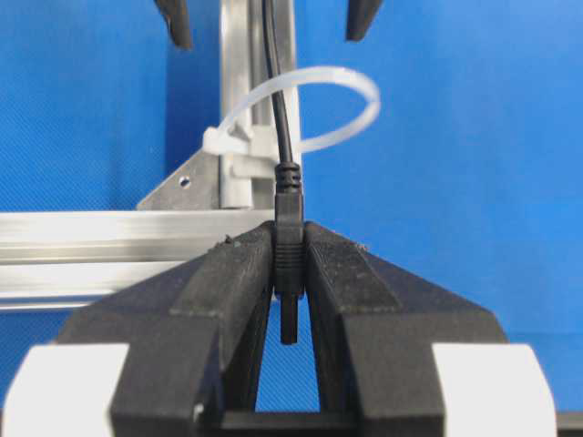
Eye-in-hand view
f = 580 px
Query: the surface at (201, 339) further from lens than the surface at (460, 255)
Return a boolean.
Result: False
Query: the surface at (36, 360) further from lens than the surface at (140, 98)
Return a boolean.
Result: False
Query: the surface at (441, 139) further from lens than the surface at (276, 349)
Return a boolean.
Result: True
Query: Length of the straight line joining the surface at (460, 255) and the surface at (276, 349), in centimetres?
Result: About 8.6cm
Query: Estimate how far from the lens the surface at (239, 96) is. Answer in centimetres.
Result: About 22.1cm
Query: Estimate the distance that separates the surface at (239, 96) and the surface at (36, 360). Answer in centimetres.
Result: About 16.5cm
